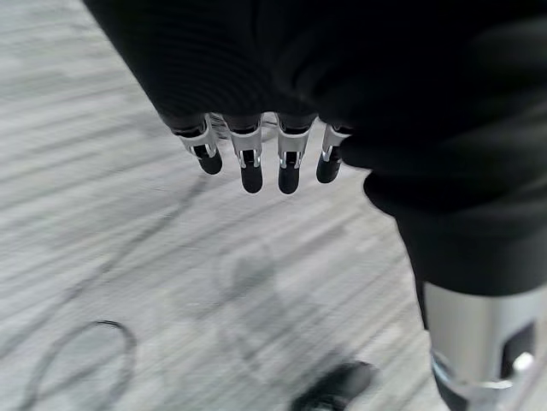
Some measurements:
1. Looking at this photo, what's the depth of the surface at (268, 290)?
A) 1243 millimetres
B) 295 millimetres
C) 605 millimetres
C
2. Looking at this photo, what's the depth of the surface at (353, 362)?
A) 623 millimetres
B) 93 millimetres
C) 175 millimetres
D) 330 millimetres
A
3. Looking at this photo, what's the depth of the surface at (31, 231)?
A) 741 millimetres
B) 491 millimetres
B
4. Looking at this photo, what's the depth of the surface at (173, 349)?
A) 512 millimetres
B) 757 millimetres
A
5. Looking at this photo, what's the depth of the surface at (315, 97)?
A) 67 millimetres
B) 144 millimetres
A
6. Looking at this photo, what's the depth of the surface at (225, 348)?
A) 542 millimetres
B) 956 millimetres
A
